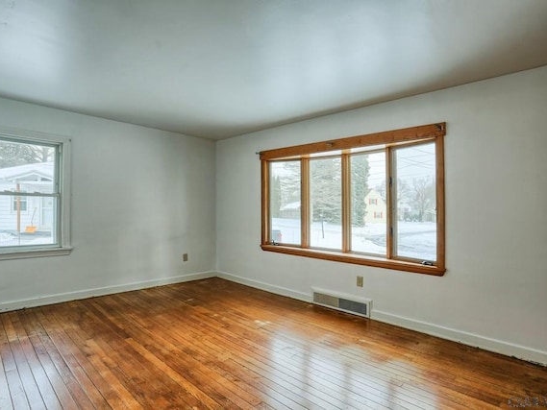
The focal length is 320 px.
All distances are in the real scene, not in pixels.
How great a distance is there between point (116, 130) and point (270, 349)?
3.70 metres

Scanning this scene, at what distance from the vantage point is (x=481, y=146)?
304cm

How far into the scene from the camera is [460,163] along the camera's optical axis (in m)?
3.15

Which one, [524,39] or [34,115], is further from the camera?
[34,115]

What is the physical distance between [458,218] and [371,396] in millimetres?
1891

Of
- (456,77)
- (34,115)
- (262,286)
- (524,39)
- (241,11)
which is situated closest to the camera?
(241,11)

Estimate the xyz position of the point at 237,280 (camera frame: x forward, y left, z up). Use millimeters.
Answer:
(5389, 609, -1289)

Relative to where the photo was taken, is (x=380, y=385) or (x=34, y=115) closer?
(x=380, y=385)

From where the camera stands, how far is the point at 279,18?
2049 mm

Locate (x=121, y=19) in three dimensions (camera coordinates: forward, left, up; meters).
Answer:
(2.05, 0.99, 1.21)

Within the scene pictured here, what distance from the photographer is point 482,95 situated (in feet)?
9.95

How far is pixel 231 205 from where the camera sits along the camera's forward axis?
5568mm

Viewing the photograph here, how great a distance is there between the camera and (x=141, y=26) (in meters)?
2.12

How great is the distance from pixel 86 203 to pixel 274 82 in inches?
120

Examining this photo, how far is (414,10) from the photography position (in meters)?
1.97

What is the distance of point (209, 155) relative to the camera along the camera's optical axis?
18.9 feet

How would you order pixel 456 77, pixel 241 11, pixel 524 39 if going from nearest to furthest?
pixel 241 11
pixel 524 39
pixel 456 77

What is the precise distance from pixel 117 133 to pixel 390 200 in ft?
12.6

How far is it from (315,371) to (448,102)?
2803 mm

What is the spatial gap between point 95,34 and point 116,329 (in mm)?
2721

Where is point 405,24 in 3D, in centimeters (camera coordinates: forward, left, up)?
(213, -87, 119)

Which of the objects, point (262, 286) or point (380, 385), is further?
point (262, 286)

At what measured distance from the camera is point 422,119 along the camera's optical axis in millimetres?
3383
